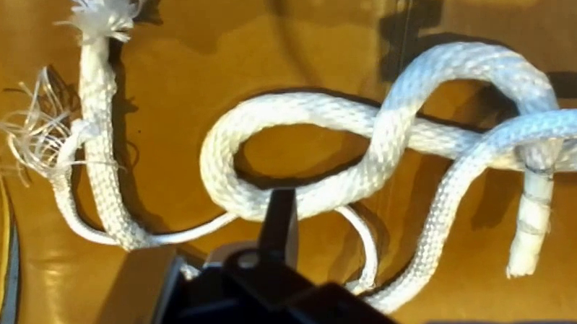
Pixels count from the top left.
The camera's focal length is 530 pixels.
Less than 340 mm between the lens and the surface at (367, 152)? yes
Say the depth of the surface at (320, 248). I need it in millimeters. It's roughly 315 mm from the lens.
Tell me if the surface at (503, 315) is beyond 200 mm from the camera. yes
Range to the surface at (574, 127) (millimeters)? The depth is 224 mm.
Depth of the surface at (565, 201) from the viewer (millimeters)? I'd estimate 270 mm.
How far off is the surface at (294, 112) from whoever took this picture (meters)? Roughly 0.267 m.
